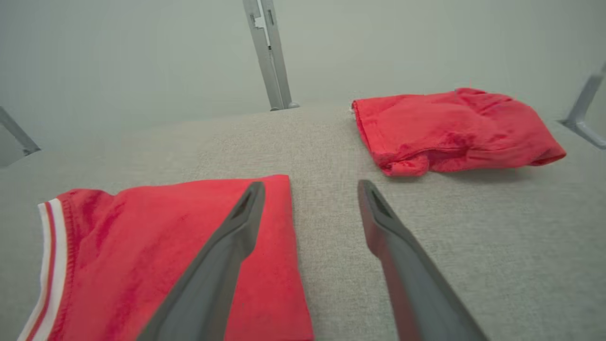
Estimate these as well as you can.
### Could you figure out which of the point at (334, 28) and the point at (194, 174) is farther away?
the point at (334, 28)

### What's the depth to the point at (414, 69)?
593 mm

### From where this photo was taken, how far away is the point at (434, 205)?
205 mm

### What is the distance between the camera and the point at (500, 210)?
194 mm

